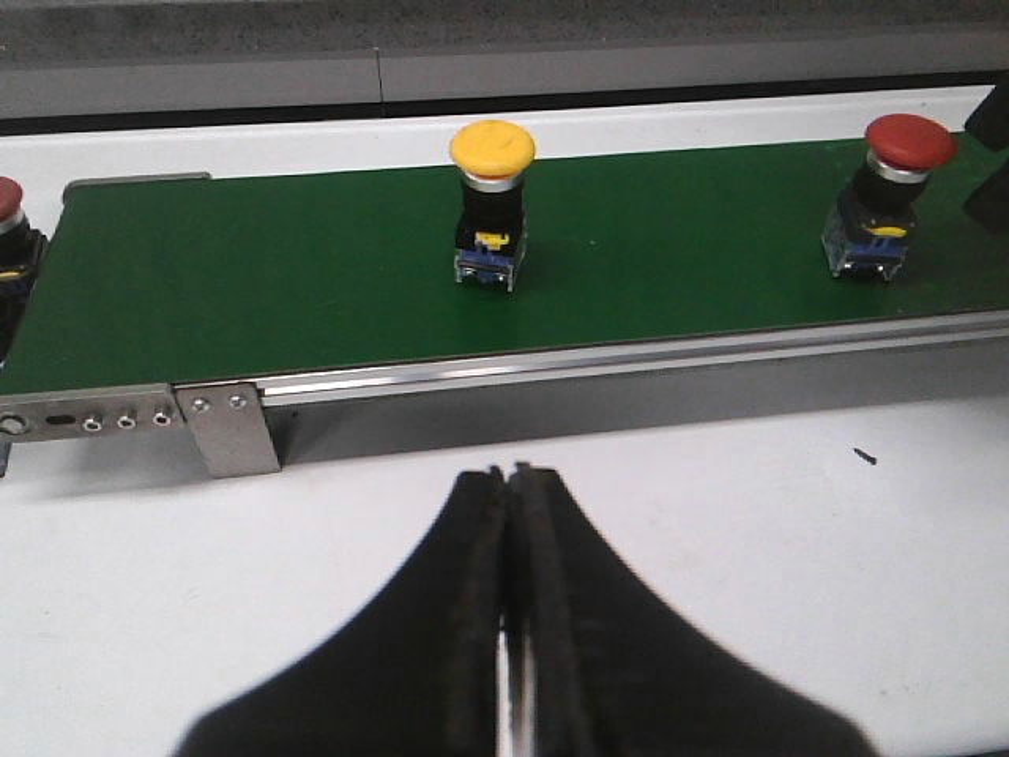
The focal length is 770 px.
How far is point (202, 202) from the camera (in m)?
0.42
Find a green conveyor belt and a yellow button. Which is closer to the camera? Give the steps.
Green conveyor belt: pixel (281, 275), depth ≈ 38.2 cm
Yellow button: pixel (489, 149), depth ≈ 32.7 cm
Compare the depths: 32.7 < 38.2
Closer to the camera: yellow button
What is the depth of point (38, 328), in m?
0.35
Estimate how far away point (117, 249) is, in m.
0.39
